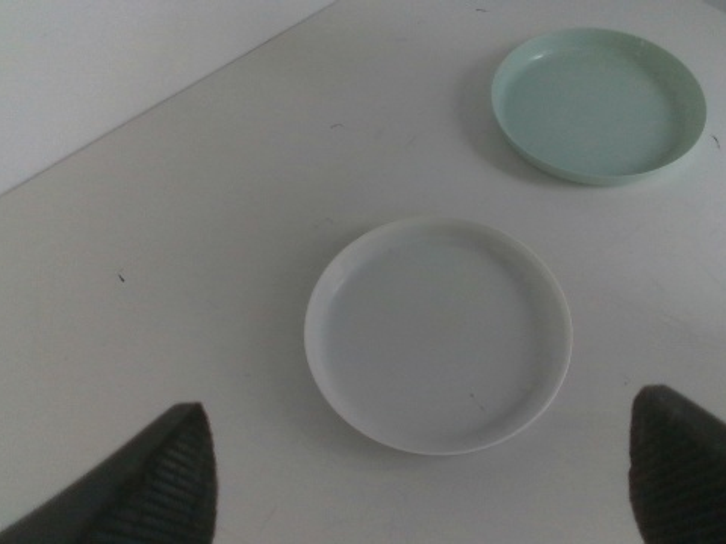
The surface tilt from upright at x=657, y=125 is 87 degrees.
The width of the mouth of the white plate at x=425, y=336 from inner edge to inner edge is 0.188 m.
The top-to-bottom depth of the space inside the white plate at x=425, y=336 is 0.016 m.
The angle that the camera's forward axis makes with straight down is 37 degrees.
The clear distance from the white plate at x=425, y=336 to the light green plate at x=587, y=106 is 0.089 m.
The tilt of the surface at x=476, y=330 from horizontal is 2 degrees.
